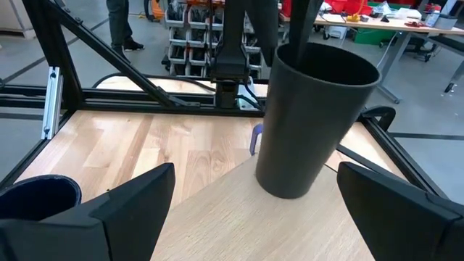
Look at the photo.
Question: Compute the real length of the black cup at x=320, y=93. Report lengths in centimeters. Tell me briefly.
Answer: Somewhere around 14.0 cm.

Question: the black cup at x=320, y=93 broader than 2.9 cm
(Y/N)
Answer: Y

